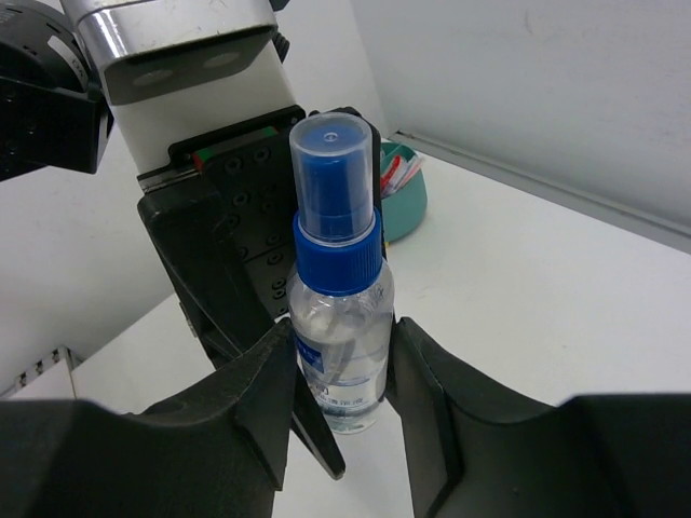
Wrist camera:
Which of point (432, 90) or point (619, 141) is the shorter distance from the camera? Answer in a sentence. The closer one is point (619, 141).
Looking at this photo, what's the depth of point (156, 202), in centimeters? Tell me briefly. Close to 11.9cm.
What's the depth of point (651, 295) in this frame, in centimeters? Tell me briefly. Approximately 45.8cm.
